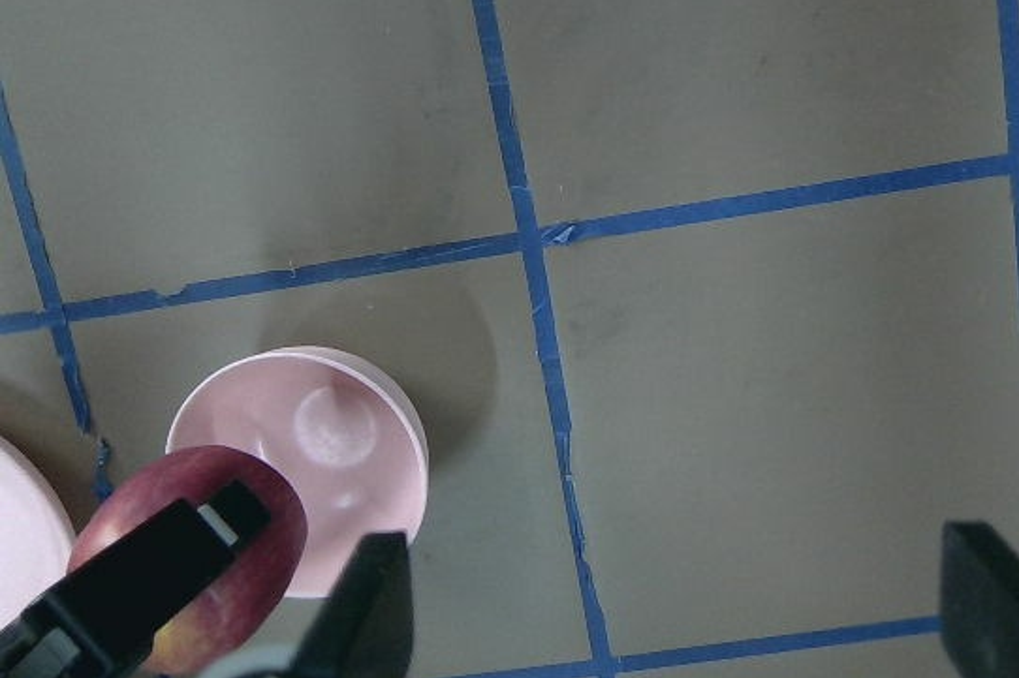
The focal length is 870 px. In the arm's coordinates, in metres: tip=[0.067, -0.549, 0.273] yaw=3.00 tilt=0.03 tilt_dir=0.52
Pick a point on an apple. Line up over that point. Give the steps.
Apple: pixel (232, 607)
Spot straight below the gripper: (647, 286)
Offset right in the picture ≈ -0.145 m
Offset up in the picture ≈ -0.083 m
Picture right, in the arm's axes = (cos(yaw), sin(yaw)) = (cos(3.00), sin(3.00)) = (-0.990, 0.141)
Picture up, in the arm's axes = (-sin(yaw), cos(yaw)) = (-0.141, -0.990)
Move = offset right * picture right + offset up * picture up = -0.145 * (-0.990, 0.141) + (-0.083) * (-0.141, -0.990) = (0.155, 0.062) m
Goal = tip + move = (0.067, -0.549) + (0.155, 0.062) = (0.222, -0.487) m
Distance to move = sqrt(0.155^2 + 0.062^2) = 0.167 m
Lined up already (within 0.02 m)? 0.167 >= 0.02, so no
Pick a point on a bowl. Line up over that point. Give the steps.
Bowl: pixel (320, 414)
Spot straight below the gripper: (647, 286)
Offset right in the picture ≈ -0.166 m
Offset up in the picture ≈ -0.064 m
Picture right, in the arm's axes = (cos(yaw), sin(yaw)) = (cos(3.00), sin(3.00)) = (-0.990, 0.141)
Picture up, in the arm's axes = (-sin(yaw), cos(yaw)) = (-0.141, -0.990)
Move = offset right * picture right + offset up * picture up = -0.166 * (-0.990, 0.141) + (-0.064) * (-0.141, -0.990) = (0.173, 0.040) m
Goal = tip + move = (0.067, -0.549) + (0.173, 0.040) = (0.240, -0.509) m
Distance to move = sqrt(0.173^2 + 0.040^2) = 0.178 m
Lined up already (within 0.02 m)? 0.178 >= 0.02, so no
